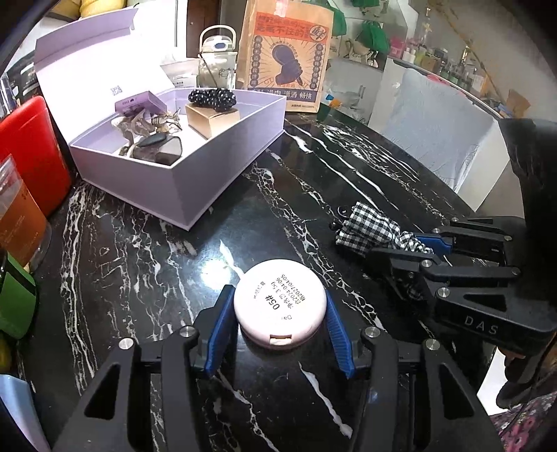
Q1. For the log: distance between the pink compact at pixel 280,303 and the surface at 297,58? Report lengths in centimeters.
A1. 39

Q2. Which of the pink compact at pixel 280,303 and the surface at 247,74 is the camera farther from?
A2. surface at 247,74

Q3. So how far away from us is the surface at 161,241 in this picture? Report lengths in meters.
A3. 0.16

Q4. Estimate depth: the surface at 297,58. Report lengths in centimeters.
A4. 28

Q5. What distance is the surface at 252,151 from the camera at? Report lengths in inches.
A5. 9

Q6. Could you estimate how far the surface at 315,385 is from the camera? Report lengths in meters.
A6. 0.10

